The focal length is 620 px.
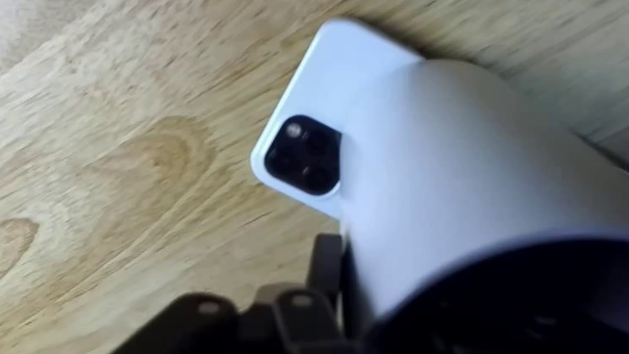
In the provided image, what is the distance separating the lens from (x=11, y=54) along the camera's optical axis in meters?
0.24

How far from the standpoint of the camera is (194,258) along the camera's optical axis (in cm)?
28.2

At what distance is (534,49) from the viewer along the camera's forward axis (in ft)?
0.80

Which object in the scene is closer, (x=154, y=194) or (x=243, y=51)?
(x=243, y=51)

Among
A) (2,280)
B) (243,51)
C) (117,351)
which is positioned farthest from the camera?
(2,280)

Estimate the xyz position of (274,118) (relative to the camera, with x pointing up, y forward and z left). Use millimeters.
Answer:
(23, 244, 16)

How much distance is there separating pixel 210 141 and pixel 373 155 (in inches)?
3.40

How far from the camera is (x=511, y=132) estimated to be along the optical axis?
169 millimetres

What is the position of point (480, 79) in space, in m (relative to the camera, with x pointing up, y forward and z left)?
(0.033, 0.225, -0.057)

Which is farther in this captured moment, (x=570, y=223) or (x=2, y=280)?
(x=2, y=280)

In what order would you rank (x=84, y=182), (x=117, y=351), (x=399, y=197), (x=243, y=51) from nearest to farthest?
(x=117, y=351) → (x=399, y=197) → (x=243, y=51) → (x=84, y=182)

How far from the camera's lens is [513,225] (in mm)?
124

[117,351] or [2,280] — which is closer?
[117,351]

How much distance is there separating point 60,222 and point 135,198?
1.55 inches

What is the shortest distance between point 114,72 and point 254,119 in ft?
0.20

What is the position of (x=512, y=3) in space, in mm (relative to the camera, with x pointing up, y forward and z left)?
(62, 236, -70)

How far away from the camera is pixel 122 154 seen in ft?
0.85

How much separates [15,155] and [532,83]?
214 mm

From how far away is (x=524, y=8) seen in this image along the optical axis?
23.7 centimetres

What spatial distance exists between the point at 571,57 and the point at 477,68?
3.5 cm

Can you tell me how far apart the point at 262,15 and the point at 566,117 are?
12.4 cm

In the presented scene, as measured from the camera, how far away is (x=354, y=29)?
0.756ft

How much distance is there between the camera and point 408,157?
6.81 inches
